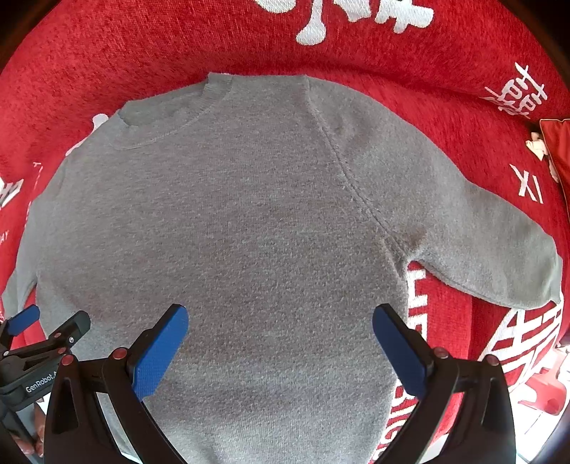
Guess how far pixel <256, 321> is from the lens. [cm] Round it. The camera depth at pixel <256, 321> is 15 centimeters.
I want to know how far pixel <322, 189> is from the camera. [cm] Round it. Looking through the camera, pixel <322, 189> is about 16 centimeters away.
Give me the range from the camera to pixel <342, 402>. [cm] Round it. The distance from the camera to pixel <342, 402> is 13 centimeters.
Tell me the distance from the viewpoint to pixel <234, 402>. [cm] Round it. The depth of pixel <234, 402> is 13 centimeters.
